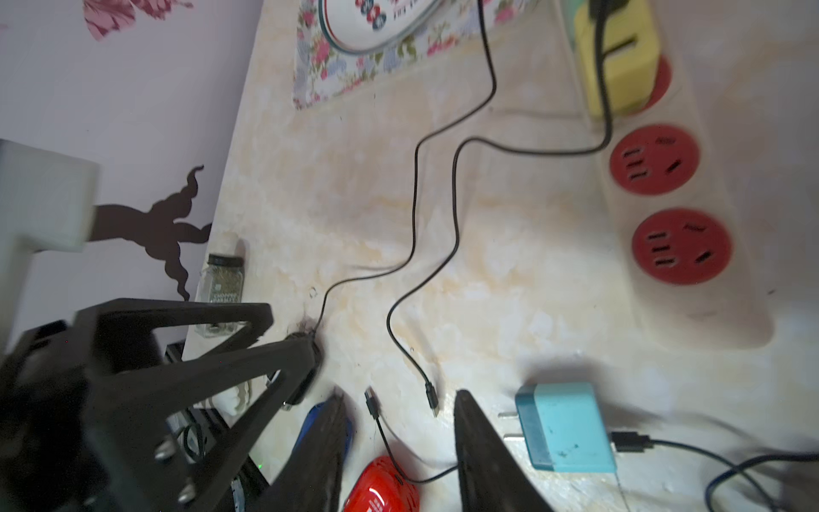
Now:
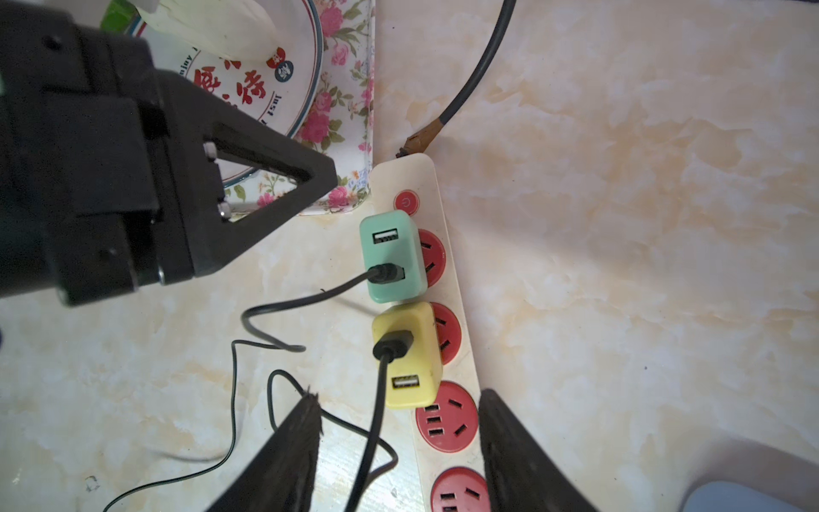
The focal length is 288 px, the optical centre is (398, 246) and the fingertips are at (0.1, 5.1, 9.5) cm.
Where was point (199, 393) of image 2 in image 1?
[383, 218]
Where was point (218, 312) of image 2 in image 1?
[396, 152]
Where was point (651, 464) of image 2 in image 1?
out of view
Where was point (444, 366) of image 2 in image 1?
[648, 110]
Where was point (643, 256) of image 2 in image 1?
out of view
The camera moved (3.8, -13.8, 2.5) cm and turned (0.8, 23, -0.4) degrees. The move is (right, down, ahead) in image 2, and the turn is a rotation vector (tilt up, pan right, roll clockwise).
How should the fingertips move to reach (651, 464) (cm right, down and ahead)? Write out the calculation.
Match in image 1: out of view, so can't triangulate
Estimated depth ≈ 17.8 cm
Right of the camera ≈ 15.7 cm
Down from the camera ≈ 12.6 cm
Offset = (right, down, depth) − fingertips = (15.7, 12.6, 17.8) − (0.1, 5.1, 9.5) = (15.6, 7.5, 8.3) cm
Between the fingers? no
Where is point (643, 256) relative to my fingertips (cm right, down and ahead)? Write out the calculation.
Match in image 1: out of view, so can't triangulate
Estimated depth ≈ 19.3 cm
Right of the camera = (x − centre x) × depth / focal length = (643 − 398) × 19.3 / 288 = 16.4 cm
Down from the camera = (y − centre y) × depth / focal length = (256 − 246) × 19.3 / 288 = 0.7 cm
Offset = (right, down, depth) − fingertips = (16.4, 0.7, 19.3) − (0.1, 5.1, 9.5) = (16.3, -4.4, 9.8) cm
Between the fingers? no
